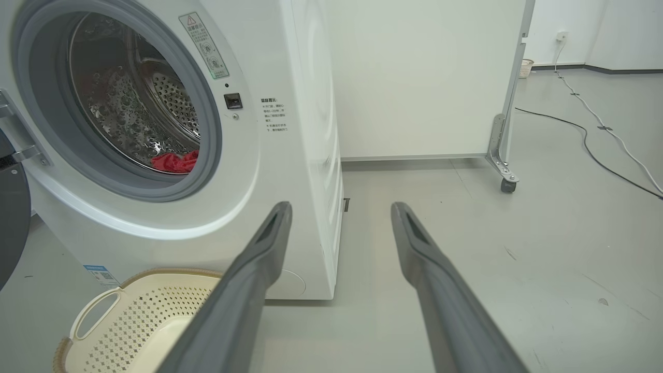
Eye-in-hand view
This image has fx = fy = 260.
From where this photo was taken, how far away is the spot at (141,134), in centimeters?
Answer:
63.6 centimeters
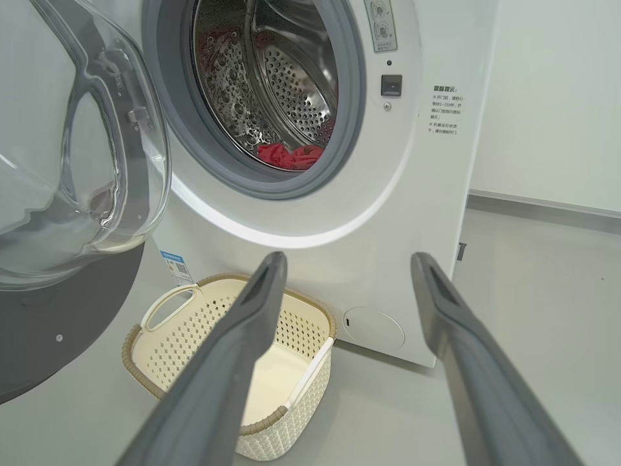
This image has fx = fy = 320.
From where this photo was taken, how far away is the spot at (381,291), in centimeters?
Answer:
44.5 centimeters
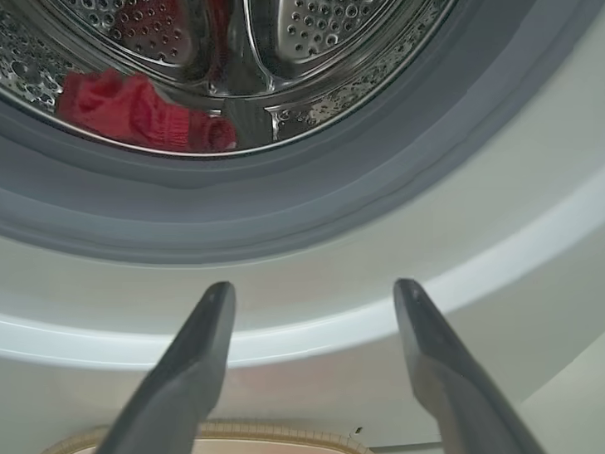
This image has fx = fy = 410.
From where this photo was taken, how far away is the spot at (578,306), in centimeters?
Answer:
21.6 centimeters
